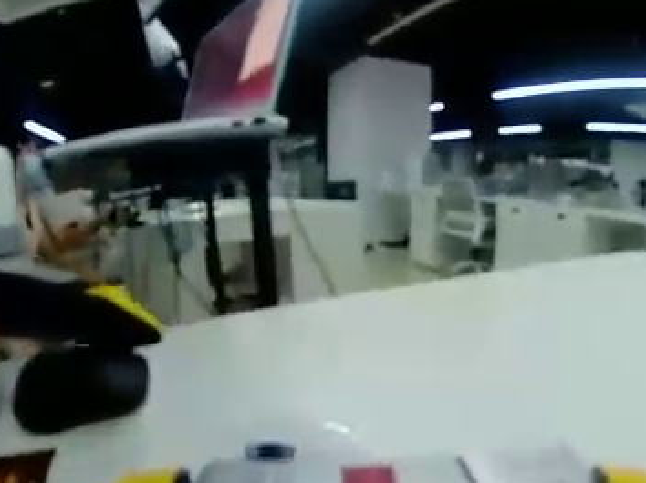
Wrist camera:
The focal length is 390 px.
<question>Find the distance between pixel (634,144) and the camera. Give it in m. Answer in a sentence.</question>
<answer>Along the camera's viewing axis, pixel (634,144) is 3.45 m out.</answer>
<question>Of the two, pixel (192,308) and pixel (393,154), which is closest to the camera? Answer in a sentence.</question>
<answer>Of the two, pixel (192,308) and pixel (393,154), the one nearest the camera is pixel (192,308).</answer>
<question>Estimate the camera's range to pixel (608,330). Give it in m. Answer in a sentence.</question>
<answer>The distance between the lens and pixel (608,330) is 0.25 m.</answer>
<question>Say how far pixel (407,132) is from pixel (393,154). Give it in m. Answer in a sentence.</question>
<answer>The actual distance between pixel (407,132) and pixel (393,154) is close to 0.33 m.</answer>
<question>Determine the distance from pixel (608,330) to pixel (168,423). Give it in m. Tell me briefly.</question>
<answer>Straight-line distance, pixel (608,330) to pixel (168,423): 0.33 m.</answer>
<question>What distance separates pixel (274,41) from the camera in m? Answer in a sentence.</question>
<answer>The distance from the camera to pixel (274,41) is 0.43 m.</answer>
